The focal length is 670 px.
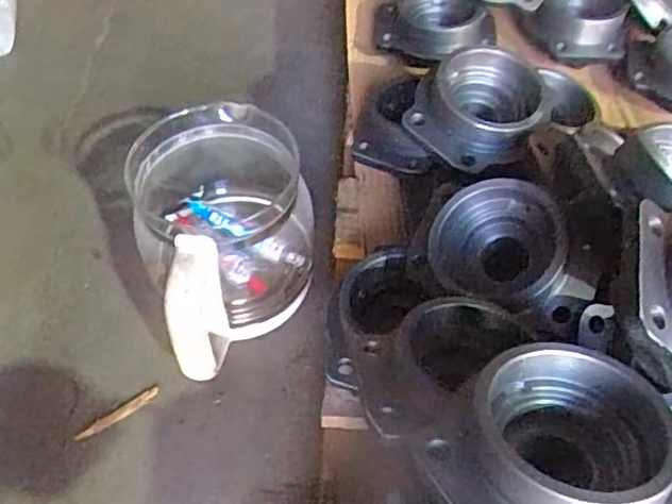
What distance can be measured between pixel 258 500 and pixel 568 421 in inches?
12.56

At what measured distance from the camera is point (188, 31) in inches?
40.15

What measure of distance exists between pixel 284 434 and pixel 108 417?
157 millimetres

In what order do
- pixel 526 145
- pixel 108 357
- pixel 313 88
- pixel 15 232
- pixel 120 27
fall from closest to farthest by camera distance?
pixel 526 145 < pixel 108 357 < pixel 15 232 < pixel 313 88 < pixel 120 27

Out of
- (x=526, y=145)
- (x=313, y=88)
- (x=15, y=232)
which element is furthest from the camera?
(x=313, y=88)

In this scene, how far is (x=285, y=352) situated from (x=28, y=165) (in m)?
0.42

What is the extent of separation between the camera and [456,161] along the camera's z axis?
1.640ft

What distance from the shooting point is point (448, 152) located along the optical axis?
1.646 ft

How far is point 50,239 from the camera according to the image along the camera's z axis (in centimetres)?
73.4

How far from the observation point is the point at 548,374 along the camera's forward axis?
0.32 meters

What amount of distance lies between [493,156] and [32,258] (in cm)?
50.2

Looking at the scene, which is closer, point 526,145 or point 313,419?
point 526,145

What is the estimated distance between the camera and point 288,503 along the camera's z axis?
550 millimetres

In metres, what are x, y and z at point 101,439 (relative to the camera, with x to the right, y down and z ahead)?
(-0.207, 0.165, 0.588)

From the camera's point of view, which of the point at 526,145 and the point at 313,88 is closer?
the point at 526,145

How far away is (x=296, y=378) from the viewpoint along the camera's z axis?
2.054 ft

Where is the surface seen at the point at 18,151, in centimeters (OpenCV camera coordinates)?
(-39.3, -12.4, 82.4)

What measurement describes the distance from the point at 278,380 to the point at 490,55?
34.1 centimetres

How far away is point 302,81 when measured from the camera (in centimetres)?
84.6

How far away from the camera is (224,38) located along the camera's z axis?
100.7 cm

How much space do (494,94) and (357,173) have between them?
0.455 ft

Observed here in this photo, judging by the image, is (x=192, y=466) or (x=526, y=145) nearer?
(x=526, y=145)

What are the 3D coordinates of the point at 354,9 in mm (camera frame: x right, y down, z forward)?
(22, -289, 794)
